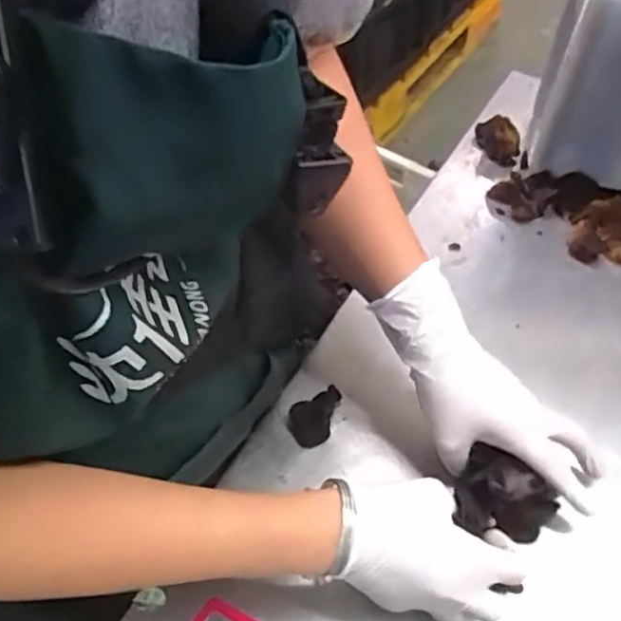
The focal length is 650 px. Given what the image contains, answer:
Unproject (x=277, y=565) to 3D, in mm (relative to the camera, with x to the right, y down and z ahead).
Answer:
(-17, 138, 326)

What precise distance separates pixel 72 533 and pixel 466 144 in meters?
0.550

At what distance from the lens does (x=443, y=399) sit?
0.412 m

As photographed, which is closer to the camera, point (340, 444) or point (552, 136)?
point (340, 444)

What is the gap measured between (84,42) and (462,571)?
30.9cm

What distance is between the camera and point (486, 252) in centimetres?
61.6

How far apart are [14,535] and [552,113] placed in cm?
53.6

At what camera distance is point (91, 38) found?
0.223 meters

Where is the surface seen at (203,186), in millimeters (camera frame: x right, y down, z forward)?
(-36, -39, 242)

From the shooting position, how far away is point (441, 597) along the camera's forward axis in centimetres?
35.3

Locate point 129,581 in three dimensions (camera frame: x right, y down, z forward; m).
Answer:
(-0.088, 0.133, 0.297)

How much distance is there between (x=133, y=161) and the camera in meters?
0.235

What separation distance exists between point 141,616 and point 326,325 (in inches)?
11.08

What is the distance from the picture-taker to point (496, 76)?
2.401 metres

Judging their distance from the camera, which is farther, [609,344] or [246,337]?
[609,344]

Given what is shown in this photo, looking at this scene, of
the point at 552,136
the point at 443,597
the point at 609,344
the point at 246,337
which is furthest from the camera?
the point at 552,136

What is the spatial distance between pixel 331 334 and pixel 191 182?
1.132 feet

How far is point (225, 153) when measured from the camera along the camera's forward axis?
0.236 meters

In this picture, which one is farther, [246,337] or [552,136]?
[552,136]

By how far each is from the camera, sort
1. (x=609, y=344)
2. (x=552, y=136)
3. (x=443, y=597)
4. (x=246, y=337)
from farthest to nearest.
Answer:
1. (x=552, y=136)
2. (x=609, y=344)
3. (x=246, y=337)
4. (x=443, y=597)

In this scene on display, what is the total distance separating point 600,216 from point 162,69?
20.18 inches

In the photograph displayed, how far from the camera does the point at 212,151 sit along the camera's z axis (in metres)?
0.233

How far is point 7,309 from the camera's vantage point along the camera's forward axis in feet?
0.801
